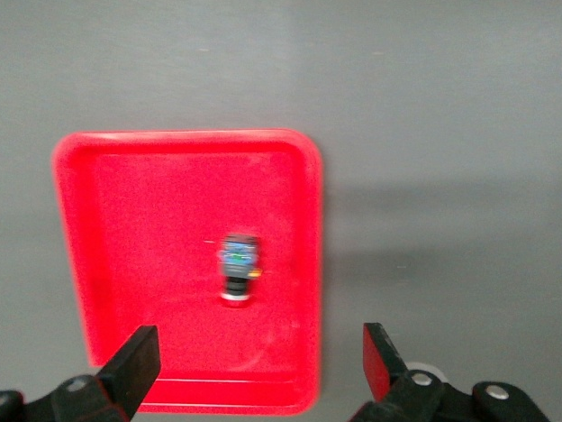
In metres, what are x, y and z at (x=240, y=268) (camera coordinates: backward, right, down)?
(-0.363, -0.042, 0.060)

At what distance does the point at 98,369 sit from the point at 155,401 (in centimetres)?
8.6

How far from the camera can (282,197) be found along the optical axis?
37.1 cm

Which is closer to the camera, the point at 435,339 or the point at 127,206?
the point at 127,206

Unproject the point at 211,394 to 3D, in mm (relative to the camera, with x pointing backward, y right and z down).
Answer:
(-428, -87, 227)

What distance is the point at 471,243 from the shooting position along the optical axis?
37.5 centimetres

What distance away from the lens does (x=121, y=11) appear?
0.334m

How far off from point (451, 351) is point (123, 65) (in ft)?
1.580

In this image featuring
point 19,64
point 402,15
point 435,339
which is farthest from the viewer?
point 435,339

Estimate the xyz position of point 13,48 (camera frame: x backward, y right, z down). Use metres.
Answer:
(-0.349, -0.266, -0.161)

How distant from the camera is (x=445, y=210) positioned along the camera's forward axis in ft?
1.206

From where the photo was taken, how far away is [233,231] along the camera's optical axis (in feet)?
1.261

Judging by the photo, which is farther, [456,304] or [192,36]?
[456,304]

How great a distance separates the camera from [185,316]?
0.416 metres

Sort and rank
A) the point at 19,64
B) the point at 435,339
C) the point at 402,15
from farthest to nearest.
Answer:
the point at 435,339 > the point at 19,64 > the point at 402,15

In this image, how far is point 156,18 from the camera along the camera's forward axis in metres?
0.334

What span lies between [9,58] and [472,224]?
19.88 inches

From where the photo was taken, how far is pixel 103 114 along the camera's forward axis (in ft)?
1.182

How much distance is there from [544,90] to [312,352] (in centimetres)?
35.7

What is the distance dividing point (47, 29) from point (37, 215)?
0.638ft

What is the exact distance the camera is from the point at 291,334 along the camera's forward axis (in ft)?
1.357

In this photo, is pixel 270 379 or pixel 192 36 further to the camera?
pixel 270 379

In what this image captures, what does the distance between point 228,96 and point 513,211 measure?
321 millimetres
